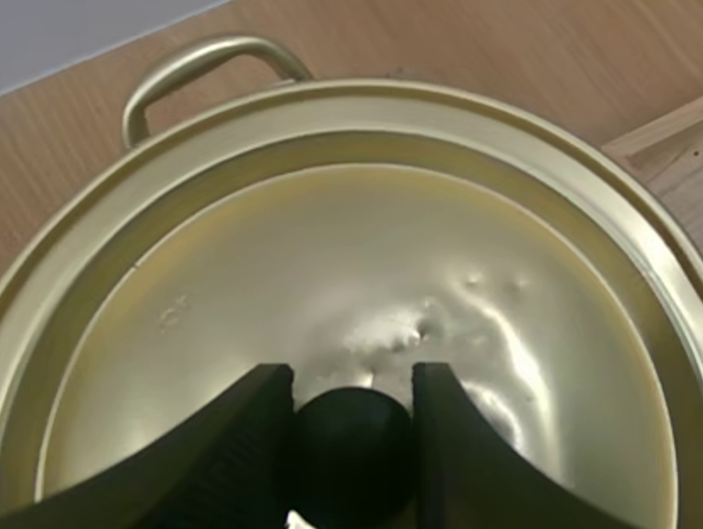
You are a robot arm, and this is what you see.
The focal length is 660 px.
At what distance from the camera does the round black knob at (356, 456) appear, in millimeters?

Looking through the camera, the round black knob at (356, 456) is about 116 millimeters away.

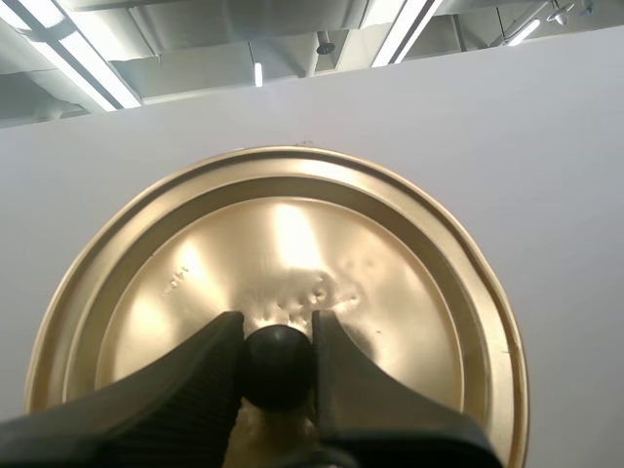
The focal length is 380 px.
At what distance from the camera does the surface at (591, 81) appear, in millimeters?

Looking through the camera, the surface at (591, 81) is about 403 millimeters away.

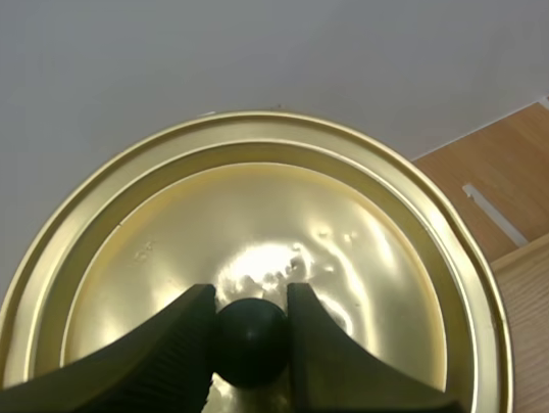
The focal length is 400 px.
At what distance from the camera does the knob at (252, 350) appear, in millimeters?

Looking through the camera, the knob at (252, 350) is about 113 millimeters away.

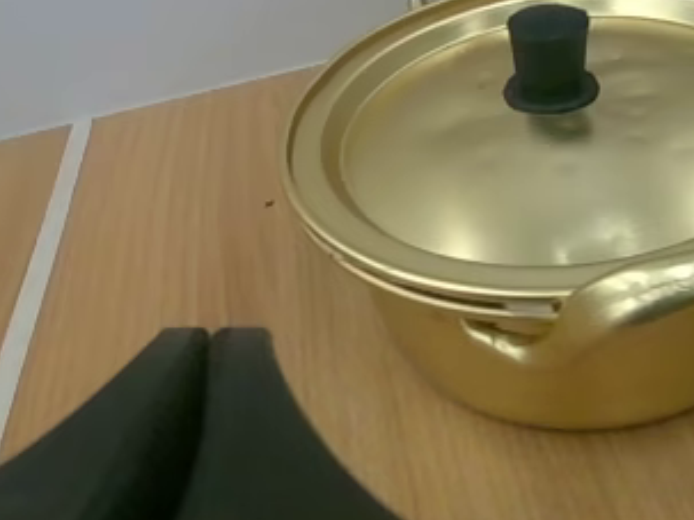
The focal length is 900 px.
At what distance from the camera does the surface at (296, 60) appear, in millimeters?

Looking through the camera, the surface at (296, 60) is about 469 millimeters away.

